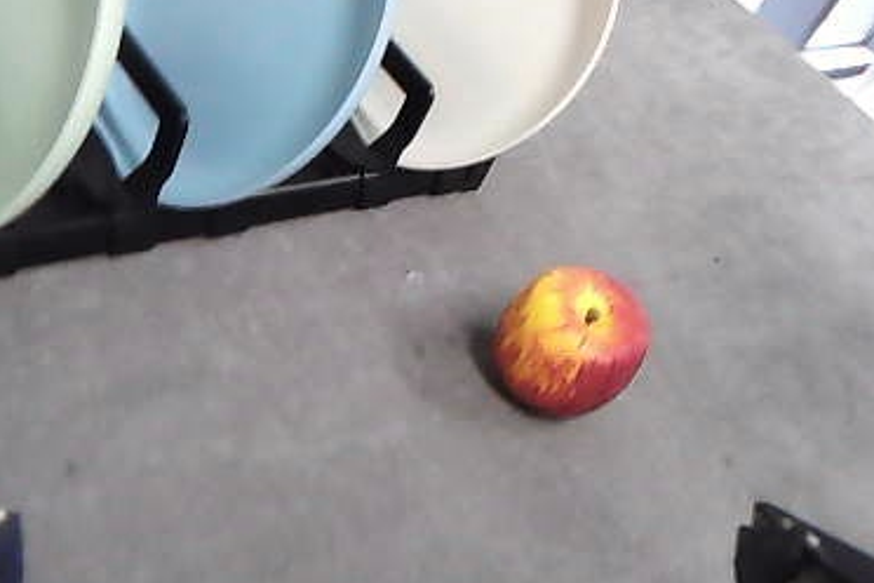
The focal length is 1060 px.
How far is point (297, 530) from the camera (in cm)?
44.9
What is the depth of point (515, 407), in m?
0.55
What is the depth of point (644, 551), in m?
0.52
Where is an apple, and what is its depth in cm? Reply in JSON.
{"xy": [574, 332], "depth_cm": 51.4}
